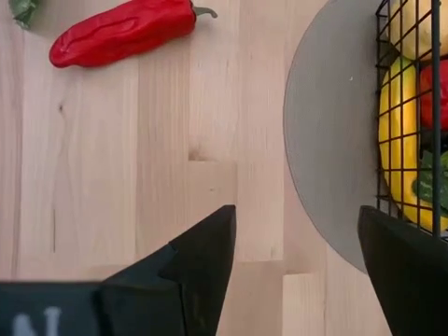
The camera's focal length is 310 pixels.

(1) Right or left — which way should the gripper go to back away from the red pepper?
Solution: Right.
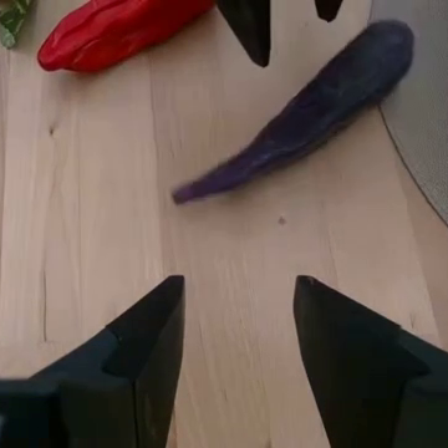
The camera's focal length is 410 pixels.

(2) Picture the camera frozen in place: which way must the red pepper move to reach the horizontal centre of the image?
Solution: Right.
